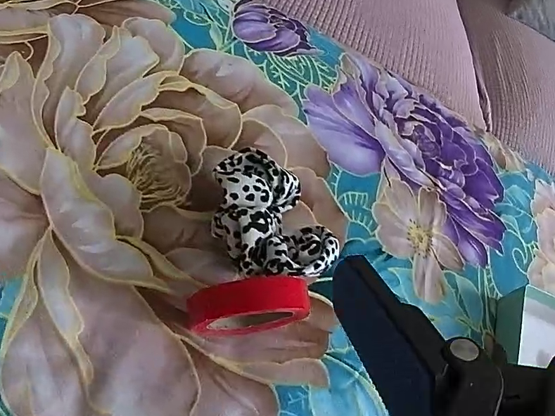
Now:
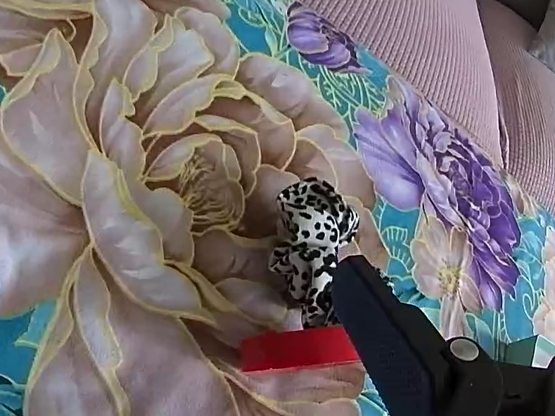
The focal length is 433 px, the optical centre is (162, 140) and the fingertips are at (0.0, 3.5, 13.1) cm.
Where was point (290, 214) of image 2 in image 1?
[220, 181]
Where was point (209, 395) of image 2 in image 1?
[167, 358]
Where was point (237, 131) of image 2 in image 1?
[182, 118]
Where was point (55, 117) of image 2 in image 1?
[16, 124]
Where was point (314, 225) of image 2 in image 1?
[242, 188]
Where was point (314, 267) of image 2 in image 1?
[241, 224]
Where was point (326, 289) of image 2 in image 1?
[257, 246]
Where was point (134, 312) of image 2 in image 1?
[92, 283]
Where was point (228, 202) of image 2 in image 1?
[175, 181]
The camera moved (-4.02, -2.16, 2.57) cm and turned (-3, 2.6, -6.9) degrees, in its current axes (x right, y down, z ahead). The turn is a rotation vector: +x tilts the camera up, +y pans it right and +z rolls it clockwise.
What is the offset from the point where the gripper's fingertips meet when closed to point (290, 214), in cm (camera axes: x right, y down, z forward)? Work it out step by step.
In image 1: (220, 181)
Lens distortion: small
Corrected for the turn = (220, 181) rotated by (3, -2.6, 6.9) degrees = (196, 164)
Disparity in x = 196 − 290 = -94 px
Pixels from centre = 196 − 162 = 34 px
Depth = (focal length × move right − pixels from centre × move ahead) / disparity = (433 × (-4.02) − 34 × 2.57) / (-94) = (-1740.66 − 87.38) / (-94) = -1828.04 / (-94) = 19.4 cm
Right of the camera ≈ 6.0 cm
Down from the camera ≈ 3.5 cm
From the fingertips = (right, down, depth) − fingertips = (6.0, 3.5, 19.4) − (0.0, 3.5, 13.1) = (6.0, 0.0, 6.3) cm
Would closing now pinch that exact spot? no
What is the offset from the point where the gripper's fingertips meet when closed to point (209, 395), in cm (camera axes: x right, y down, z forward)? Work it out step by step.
In image 1: (167, 358)
Lens distortion: too large to triangulate
Depth ≈ 17.1 cm
Right of the camera ≈ 2.1 cm
Down from the camera ≈ 11.6 cm
From the fingertips = (right, down, depth) − fingertips = (2.1, 11.6, 17.1) − (0.0, 3.5, 13.1) = (2.1, 8.1, 4.0) cm
Would closing now pinch that exact spot? no
